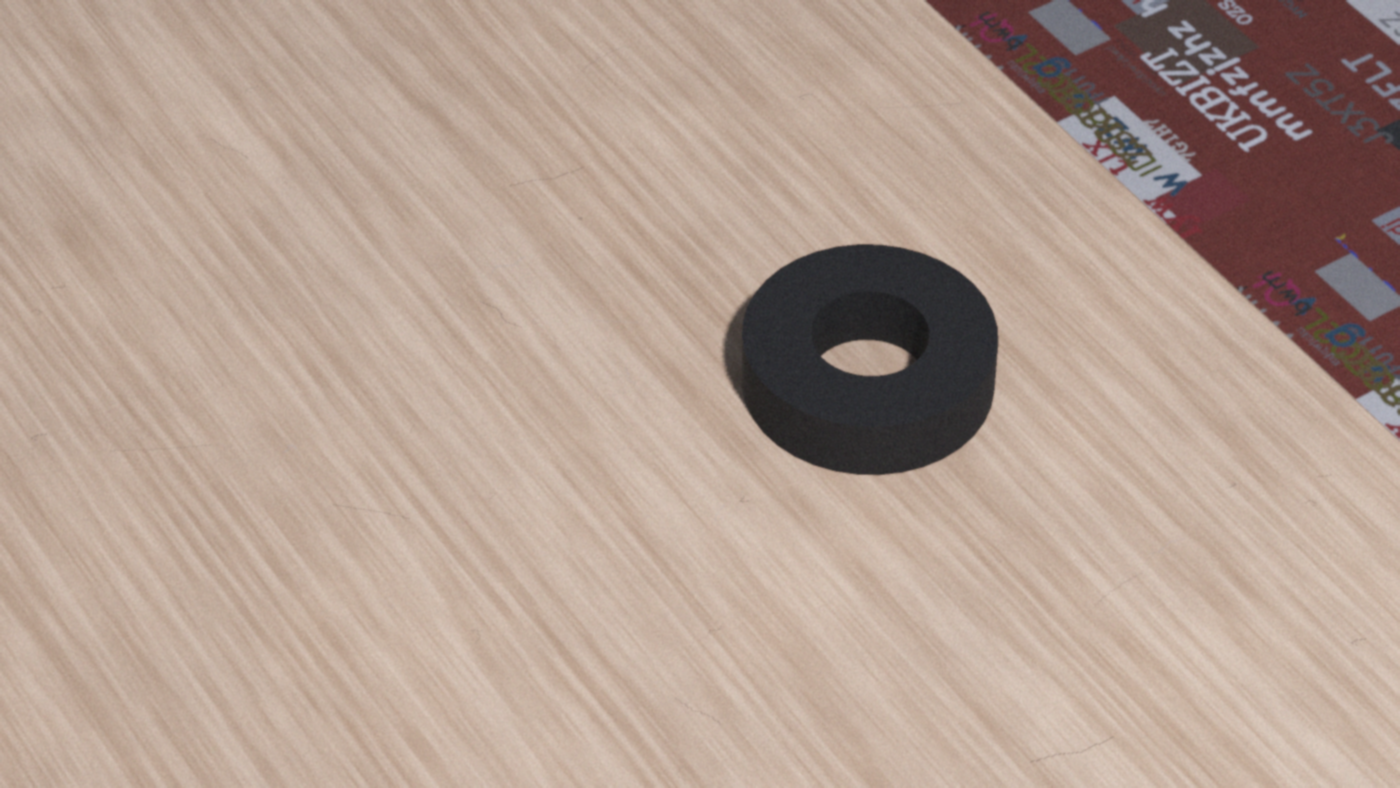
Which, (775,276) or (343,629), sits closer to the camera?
(343,629)

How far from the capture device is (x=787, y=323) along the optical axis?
963 mm

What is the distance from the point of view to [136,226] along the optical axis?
3.340 feet

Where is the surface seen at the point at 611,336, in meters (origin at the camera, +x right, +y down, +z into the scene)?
(-0.024, -0.016, 0.987)

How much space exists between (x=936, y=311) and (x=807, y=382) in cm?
4.4

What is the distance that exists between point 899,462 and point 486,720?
0.135 meters

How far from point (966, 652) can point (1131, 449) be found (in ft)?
0.279

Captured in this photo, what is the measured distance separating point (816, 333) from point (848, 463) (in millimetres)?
43

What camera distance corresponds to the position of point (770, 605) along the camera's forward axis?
3.016 ft

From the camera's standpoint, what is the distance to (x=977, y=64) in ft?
3.493

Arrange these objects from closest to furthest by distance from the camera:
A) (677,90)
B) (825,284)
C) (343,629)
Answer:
(343,629)
(825,284)
(677,90)

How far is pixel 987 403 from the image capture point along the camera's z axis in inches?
37.80

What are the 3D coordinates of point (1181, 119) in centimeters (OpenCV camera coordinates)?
(27.1, -15.5, 200.9)

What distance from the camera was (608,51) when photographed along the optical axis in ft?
3.509

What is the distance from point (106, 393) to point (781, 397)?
0.186 m

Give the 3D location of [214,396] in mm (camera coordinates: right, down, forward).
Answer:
(-132, 1, 972)

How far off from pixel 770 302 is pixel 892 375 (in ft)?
0.139

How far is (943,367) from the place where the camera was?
0.952 meters

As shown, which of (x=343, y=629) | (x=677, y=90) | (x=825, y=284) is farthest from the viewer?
(x=677, y=90)

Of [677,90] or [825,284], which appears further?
[677,90]

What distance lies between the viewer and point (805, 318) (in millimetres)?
964

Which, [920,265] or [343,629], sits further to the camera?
[920,265]

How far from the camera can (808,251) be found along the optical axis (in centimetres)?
101.0
